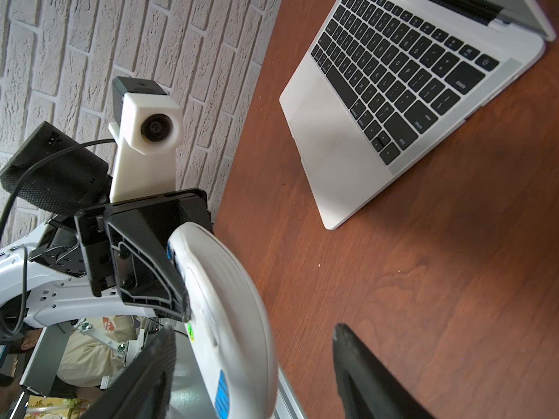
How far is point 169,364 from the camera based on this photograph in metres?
0.086

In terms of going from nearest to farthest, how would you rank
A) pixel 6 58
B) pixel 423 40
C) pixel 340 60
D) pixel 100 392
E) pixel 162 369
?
pixel 162 369, pixel 423 40, pixel 340 60, pixel 6 58, pixel 100 392

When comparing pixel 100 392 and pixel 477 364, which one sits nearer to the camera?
pixel 477 364

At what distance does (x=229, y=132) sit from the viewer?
2.297 feet

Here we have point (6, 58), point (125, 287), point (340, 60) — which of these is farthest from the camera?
point (6, 58)

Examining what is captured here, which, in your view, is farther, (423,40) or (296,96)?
(296,96)

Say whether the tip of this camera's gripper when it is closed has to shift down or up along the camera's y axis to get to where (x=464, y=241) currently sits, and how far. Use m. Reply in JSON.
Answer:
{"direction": "up", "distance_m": 0.027}

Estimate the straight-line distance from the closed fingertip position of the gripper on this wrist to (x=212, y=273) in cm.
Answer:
3.4

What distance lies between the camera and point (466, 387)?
6.77 inches

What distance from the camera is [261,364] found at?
3.54 inches

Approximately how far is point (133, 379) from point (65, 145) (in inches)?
8.19

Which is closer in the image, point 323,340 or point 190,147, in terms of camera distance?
point 323,340

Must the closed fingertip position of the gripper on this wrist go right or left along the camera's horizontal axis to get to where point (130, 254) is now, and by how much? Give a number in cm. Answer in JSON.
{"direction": "left", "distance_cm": 9.6}

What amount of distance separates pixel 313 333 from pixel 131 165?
26.0 centimetres

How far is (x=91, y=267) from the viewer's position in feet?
0.509

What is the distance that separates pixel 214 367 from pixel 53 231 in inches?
11.14

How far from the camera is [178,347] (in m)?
0.747

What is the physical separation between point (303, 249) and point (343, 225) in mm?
75

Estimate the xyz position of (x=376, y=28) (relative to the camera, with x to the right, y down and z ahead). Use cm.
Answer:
(12.0, -21.2, 30.5)

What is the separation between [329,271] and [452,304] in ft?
0.405

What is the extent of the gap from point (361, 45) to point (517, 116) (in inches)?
8.27

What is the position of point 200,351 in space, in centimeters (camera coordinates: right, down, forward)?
(-4.0, 6.6, 11.5)

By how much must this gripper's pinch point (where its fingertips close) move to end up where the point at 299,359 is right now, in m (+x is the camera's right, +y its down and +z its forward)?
(0.033, 0.126, 0.206)

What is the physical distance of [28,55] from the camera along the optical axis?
17.86 inches

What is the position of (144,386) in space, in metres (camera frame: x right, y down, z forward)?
(-0.040, 0.049, 0.067)

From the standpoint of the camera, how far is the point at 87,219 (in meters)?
0.150

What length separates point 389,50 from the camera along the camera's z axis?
28.0 cm
